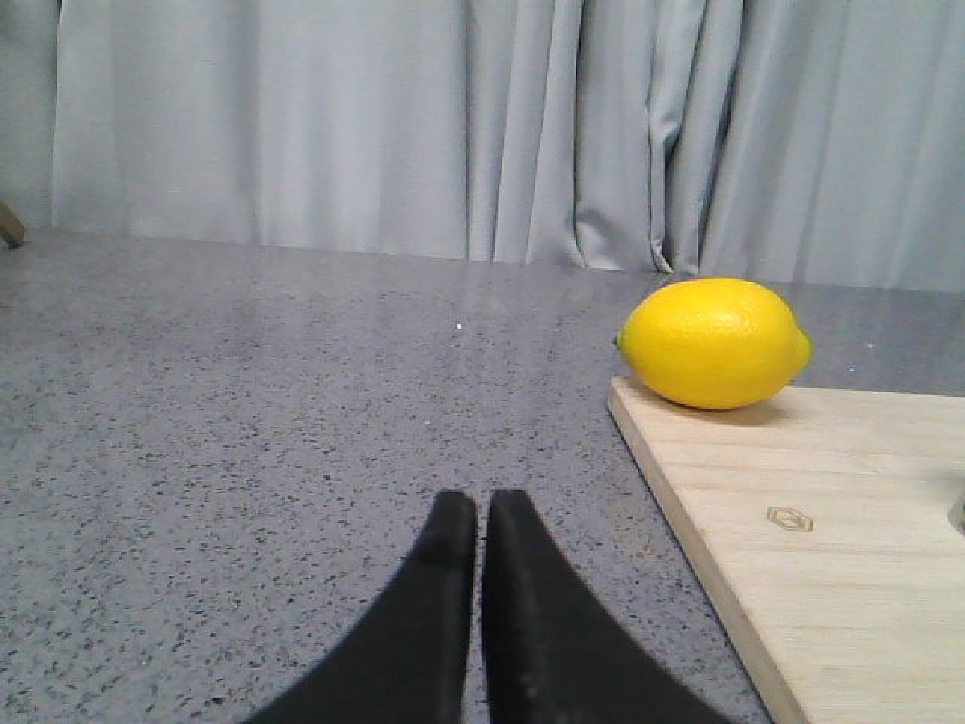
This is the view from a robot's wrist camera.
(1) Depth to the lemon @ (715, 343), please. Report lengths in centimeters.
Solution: Close to 34.8 centimeters.
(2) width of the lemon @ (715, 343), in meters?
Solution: I'd estimate 0.077 meters.
